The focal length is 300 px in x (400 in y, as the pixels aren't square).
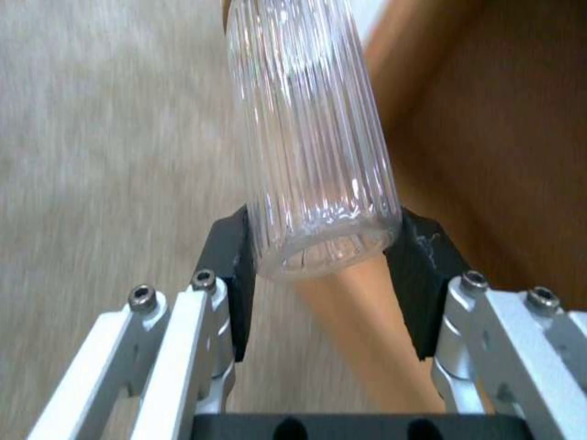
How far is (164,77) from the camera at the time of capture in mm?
418

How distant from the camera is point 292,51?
0.343 ft

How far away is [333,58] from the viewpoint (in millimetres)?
105

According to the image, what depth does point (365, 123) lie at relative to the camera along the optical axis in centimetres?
10.6

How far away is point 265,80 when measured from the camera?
0.106 meters

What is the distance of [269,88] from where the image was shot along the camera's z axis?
105 mm

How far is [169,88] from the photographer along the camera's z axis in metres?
0.414

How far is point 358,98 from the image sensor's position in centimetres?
10.4

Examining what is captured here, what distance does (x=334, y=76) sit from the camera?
10.4 cm

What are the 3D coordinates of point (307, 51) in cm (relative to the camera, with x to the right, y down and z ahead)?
(0.5, -4.5, 10.5)
